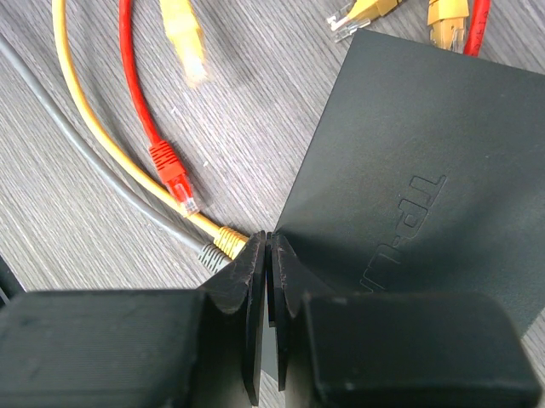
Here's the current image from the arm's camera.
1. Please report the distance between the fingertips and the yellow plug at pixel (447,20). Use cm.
12 centimetres in a straight line.
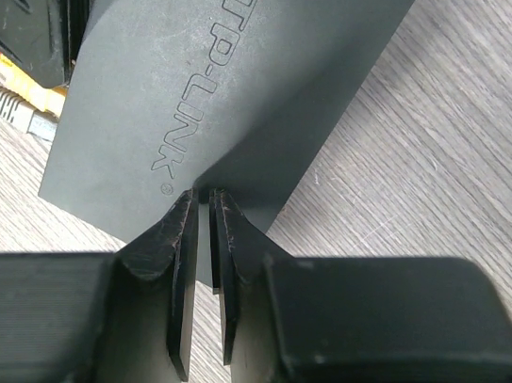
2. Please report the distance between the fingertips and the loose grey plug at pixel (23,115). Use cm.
9 centimetres in a straight line.
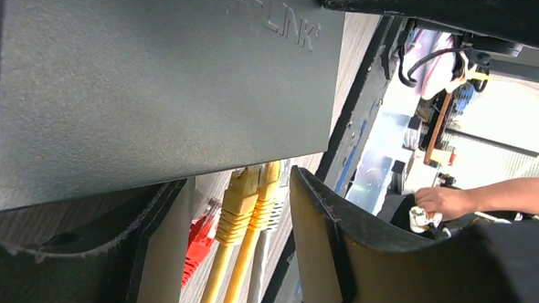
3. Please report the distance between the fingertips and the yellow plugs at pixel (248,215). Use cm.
2 centimetres in a straight line.
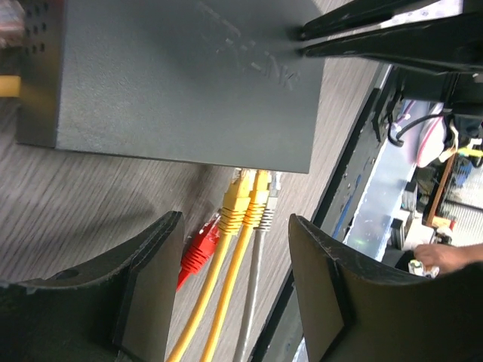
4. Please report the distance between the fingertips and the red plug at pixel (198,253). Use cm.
4 centimetres in a straight line.
